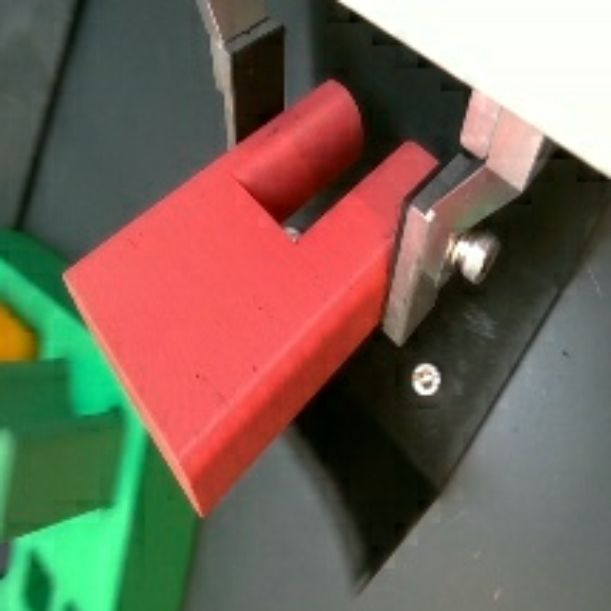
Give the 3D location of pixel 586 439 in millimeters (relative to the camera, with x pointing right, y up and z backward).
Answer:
(96, -34, -152)

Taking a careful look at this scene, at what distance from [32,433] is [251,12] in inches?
5.69

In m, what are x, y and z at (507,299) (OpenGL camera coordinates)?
(0.072, 0.001, -0.160)

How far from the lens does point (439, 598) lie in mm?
176

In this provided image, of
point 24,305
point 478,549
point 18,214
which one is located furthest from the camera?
point 18,214

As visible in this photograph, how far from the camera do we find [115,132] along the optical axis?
0.291 m

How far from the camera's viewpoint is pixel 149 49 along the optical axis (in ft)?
0.905

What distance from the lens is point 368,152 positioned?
0.188m

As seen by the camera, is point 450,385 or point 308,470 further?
point 450,385

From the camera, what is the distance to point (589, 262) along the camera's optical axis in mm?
154

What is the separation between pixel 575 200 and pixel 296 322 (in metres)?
0.087

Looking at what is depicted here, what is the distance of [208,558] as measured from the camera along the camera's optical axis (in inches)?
9.46

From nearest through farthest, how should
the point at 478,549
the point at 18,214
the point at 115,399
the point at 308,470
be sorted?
1. the point at 308,470
2. the point at 478,549
3. the point at 115,399
4. the point at 18,214

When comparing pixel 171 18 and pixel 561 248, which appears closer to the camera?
pixel 561 248

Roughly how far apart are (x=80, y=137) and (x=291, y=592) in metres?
0.265

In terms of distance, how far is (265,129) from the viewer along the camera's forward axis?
0.163 meters

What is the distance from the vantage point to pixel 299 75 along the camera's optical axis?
0.712 ft

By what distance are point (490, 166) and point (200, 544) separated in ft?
0.689

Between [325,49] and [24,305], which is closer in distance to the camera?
[325,49]

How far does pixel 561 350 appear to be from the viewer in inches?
6.18

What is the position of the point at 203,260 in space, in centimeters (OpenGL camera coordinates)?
(-3.1, 1.0, -13.3)
